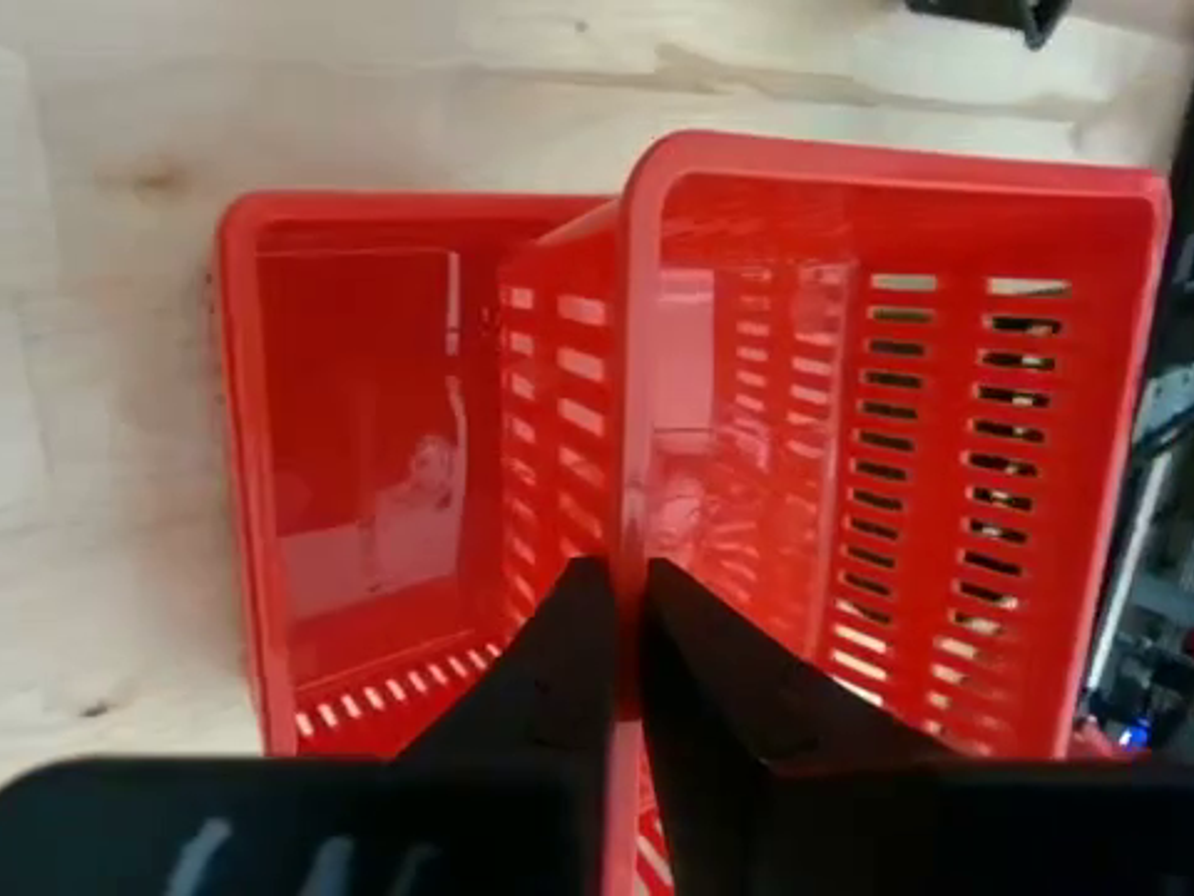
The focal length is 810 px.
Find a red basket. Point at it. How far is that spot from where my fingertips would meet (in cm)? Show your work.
Where the fingertips would meet: at (616, 595), depth ≈ 10.9 cm
Red basket: at (764, 372), depth ≈ 19.5 cm
Ahead = object depth - fingertip depth = 19.5 - 10.9 = 8.6 cm
Right of the fingertips ≈ 4.4 cm
Down from the fingertips ≈ -3.9 cm
Total distance = sqrt(ahead^2 + right^2 + down^2) = sqrt(8.6^2 + 4.4^2 + (-3.9)^2) = 10.4 cm
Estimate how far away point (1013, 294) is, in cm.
15.8
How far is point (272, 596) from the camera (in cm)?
15.5
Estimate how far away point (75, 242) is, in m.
0.169
